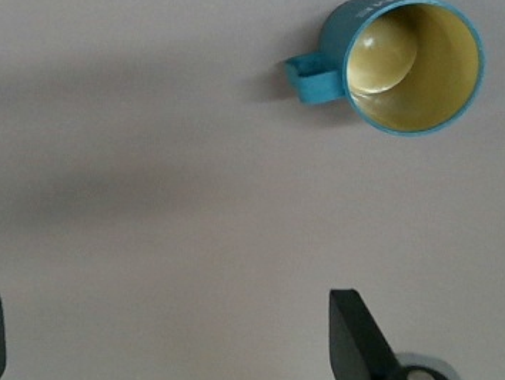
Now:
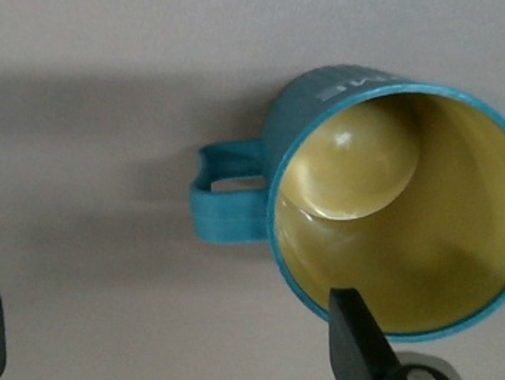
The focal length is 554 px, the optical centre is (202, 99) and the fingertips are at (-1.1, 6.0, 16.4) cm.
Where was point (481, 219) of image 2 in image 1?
[455, 71]
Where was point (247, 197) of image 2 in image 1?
[331, 75]
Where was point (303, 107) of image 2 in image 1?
[348, 25]
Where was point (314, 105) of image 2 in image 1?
[354, 22]
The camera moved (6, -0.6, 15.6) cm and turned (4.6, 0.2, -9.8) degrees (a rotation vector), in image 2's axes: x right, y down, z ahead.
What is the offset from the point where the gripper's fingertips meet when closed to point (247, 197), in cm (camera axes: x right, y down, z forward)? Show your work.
Same point in image 1: (331, 75)
Lens distortion: small
With the camera's turn undone = (331, 75) rotated by (-4.6, -0.2, 9.8) degrees = (328, 141)
Shift in x = 328 - 247 = 81 px
Pixels from centre = 328 - 202 = 126 px
Depth = (focal length × move right - pixels from centre × move ahead) / shift = (554 × 6 - 126 × 15.6) / 81 = (3324 - 1965.6) / 81 = 1358.4 / 81 = 16.8 cm
Right of the camera = (x - centre x) × depth / focal length = (247 - 202) × 16.8 / 554 = 1.4 cm
Down from the camera = (y - centre y) × depth / focal length = (197 - 99) × 16.8 / 554 = 3.0 cm
From the fingertips = (right, down, depth) - fingertips = (1.4, 3.0, 16.8) - (-1.1, 6.0, 16.4) = (2.5, -3.0, 0.4) cm
Between the fingers? no
